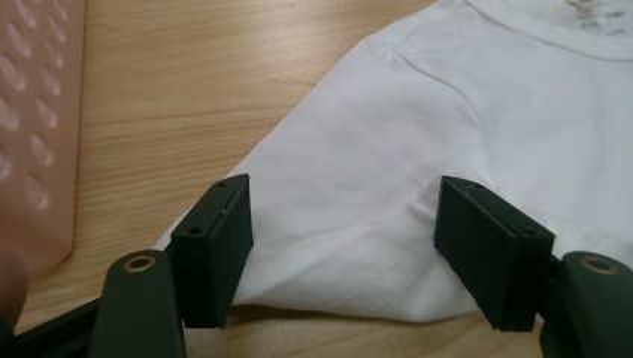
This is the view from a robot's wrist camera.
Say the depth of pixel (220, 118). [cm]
approx. 13.4 centimeters
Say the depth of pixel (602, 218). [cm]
approx. 10.0 centimeters
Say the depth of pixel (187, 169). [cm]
approx. 12.1 centimeters
